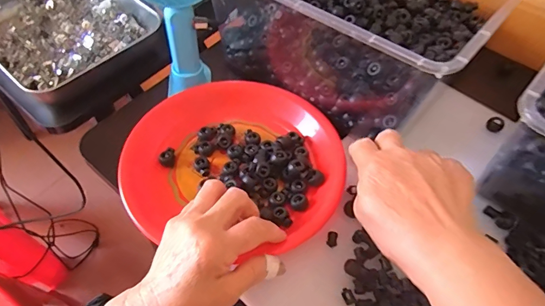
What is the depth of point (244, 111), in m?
0.400
